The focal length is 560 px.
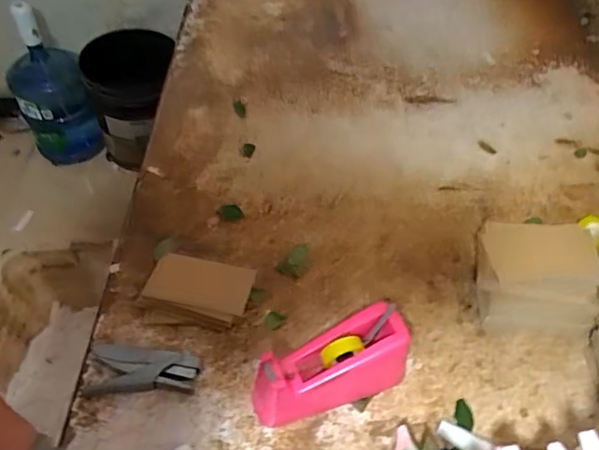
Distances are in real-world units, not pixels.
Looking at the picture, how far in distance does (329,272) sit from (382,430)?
0.795ft

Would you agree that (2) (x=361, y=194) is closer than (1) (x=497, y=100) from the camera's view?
Yes

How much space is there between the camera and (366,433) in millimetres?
708

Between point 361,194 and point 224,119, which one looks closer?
point 361,194

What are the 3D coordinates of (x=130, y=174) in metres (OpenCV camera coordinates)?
(-0.603, -0.178, 1.994)

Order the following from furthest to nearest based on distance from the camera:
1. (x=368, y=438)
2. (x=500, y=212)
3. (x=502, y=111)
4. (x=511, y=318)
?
1. (x=502, y=111)
2. (x=500, y=212)
3. (x=511, y=318)
4. (x=368, y=438)

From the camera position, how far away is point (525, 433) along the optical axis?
0.711 metres

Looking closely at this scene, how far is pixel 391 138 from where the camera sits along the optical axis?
41.01 inches

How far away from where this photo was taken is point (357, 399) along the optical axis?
0.720 m

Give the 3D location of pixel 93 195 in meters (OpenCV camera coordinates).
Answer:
(-0.755, -0.107, 2.046)

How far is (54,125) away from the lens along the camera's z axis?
1.930 meters

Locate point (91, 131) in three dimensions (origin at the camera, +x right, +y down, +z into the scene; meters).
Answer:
(-0.724, -0.327, 1.947)

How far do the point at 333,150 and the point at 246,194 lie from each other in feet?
0.641

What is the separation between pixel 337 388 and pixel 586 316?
351 millimetres

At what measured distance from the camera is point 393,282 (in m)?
0.855

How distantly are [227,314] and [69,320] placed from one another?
0.925m

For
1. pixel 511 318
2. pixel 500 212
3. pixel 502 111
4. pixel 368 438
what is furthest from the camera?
pixel 502 111

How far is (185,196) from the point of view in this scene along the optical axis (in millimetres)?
955

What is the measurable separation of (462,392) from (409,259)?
0.217 meters

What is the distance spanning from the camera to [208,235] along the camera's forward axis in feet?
3.012

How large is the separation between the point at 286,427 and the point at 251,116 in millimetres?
595

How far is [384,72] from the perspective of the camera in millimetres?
1090

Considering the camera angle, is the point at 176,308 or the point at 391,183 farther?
the point at 391,183
